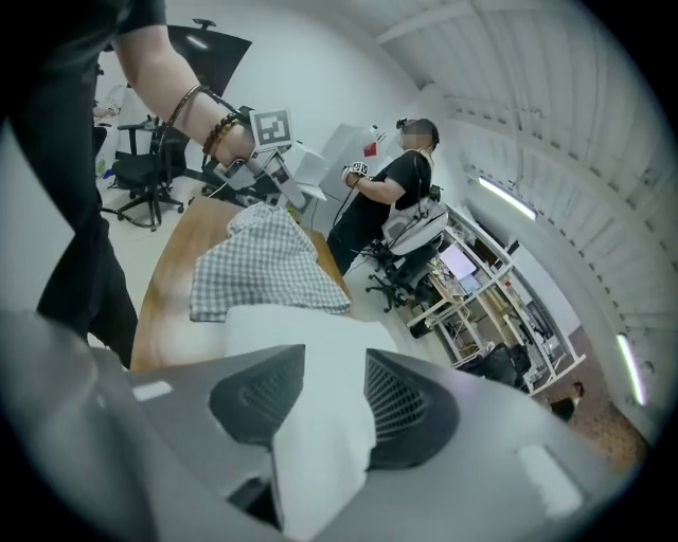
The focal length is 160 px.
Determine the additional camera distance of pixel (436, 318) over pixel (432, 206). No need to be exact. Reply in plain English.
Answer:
169 cm, approximately.
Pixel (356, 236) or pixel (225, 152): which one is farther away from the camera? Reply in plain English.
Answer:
Pixel (356, 236) is the farther one.
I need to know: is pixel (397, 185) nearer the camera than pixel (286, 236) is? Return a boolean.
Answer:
false
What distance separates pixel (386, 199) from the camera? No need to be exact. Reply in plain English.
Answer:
Estimated at 86 cm.
